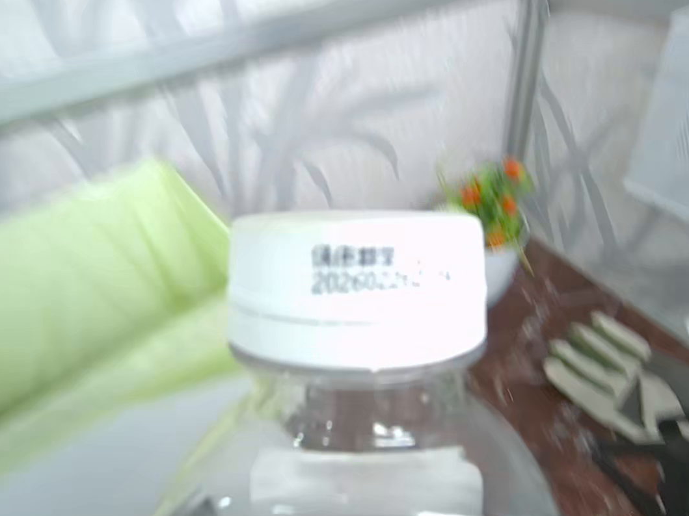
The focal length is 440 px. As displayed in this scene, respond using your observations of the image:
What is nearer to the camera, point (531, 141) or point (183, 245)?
point (183, 245)

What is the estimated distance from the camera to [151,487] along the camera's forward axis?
12.25 inches

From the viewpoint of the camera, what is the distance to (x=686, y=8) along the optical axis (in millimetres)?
500

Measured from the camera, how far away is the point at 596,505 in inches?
17.67

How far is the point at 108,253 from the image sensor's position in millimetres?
427

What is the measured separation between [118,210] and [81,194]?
0.105 feet

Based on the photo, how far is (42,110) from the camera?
433mm

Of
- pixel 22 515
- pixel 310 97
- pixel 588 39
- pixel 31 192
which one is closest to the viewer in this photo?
pixel 22 515

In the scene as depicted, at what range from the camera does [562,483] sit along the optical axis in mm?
468

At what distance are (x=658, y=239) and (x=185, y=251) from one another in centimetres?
65.5

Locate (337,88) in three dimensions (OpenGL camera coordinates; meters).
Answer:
(-0.009, 0.212, -0.587)

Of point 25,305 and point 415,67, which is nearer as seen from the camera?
point 25,305

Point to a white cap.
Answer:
[357,305]

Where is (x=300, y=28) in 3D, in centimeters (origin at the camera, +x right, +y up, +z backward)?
(-5.0, 24.7, -50.8)

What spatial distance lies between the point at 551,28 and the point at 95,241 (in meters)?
0.674

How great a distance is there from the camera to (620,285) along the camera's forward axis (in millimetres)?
719

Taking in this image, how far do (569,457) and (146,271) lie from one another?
0.500 m

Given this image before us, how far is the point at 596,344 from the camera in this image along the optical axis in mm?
569
